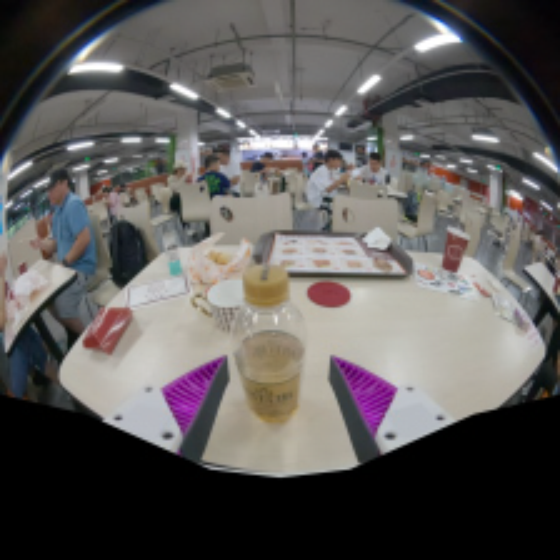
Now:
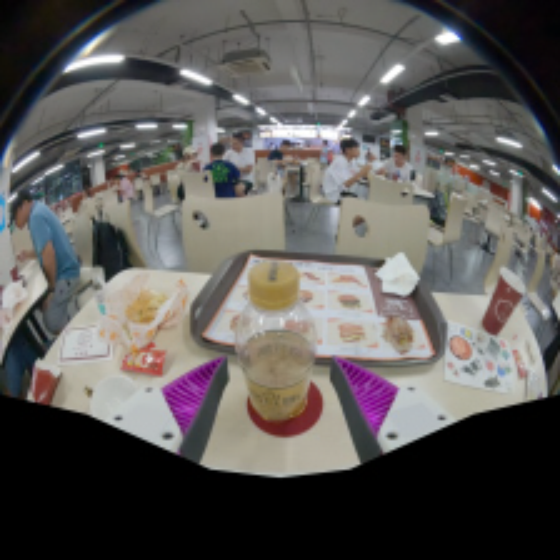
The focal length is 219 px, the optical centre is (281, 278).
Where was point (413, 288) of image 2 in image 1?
[388, 245]
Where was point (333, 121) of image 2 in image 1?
[310, 131]
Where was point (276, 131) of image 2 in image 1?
[254, 143]
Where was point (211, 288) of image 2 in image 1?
[261, 248]
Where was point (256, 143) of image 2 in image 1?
[235, 156]
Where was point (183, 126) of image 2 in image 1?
[166, 140]
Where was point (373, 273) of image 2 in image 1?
[360, 239]
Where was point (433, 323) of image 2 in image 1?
[404, 260]
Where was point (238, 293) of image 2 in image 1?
[277, 252]
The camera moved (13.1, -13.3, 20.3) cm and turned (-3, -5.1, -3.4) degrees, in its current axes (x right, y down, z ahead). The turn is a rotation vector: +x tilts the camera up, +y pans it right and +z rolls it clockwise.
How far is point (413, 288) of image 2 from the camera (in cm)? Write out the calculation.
Match in image 1: (388, 245)
Lens distortion: too large to triangulate
Estimated depth ≈ 38.6 cm
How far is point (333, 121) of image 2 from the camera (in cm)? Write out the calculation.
Match in image 1: (310, 131)
Lens distortion: too large to triangulate
Estimated depth ≈ 558.3 cm
